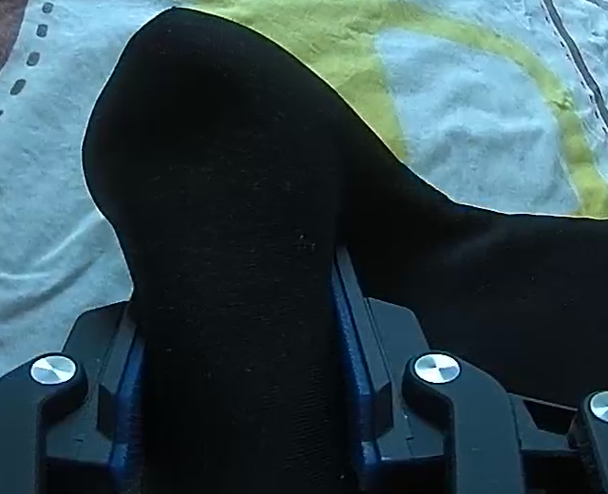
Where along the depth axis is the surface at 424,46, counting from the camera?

26.7 cm

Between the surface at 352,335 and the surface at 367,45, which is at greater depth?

the surface at 367,45

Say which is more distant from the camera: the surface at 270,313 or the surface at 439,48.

the surface at 439,48

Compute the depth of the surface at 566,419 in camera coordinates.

7.8 cm

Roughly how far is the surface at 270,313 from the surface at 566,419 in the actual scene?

4.8 cm

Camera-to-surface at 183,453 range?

8.7 cm

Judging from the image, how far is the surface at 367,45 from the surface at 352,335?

18.3 cm

